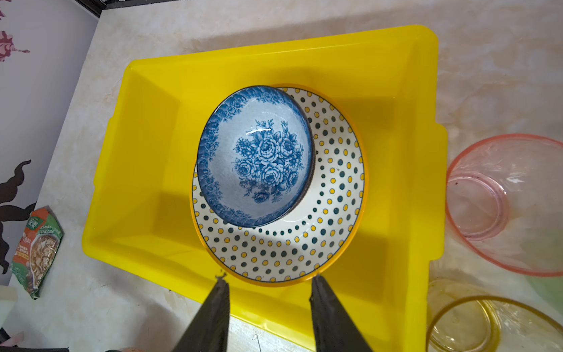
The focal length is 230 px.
Operator: Give me the depth of pixel (20, 292). I need it in inches. Format: JSON
Robot: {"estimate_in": 18.0}
Operator: If you measured straight from the dotted yellow-rimmed plate seen at (304, 247) to the blue floral bowl seen at (255, 157) with a ruler, what would you get? I need it in inches. Format: JSON
Robot: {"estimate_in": 4.1}
Operator: Estimate the real-world distance between the yellow plastic bin seen at (151, 163) and pixel (20, 292). I need it in inches. Format: JSON
Robot: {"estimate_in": 17.2}
Operator: In the actual world, the green-orange seasoning packet seen at (37, 251) is how far from pixel (95, 165)? I need it in inches. Format: JSON
Robot: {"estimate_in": 8.1}
Operator: Range to pixel (238, 107)? I need it in inches. Format: JSON
Robot: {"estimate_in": 8.6}
Operator: Now determine: the blue floral bowl seen at (255, 157) or the green-orange seasoning packet seen at (37, 251), which is farther from the camera? Format: JSON
Robot: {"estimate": "green-orange seasoning packet"}
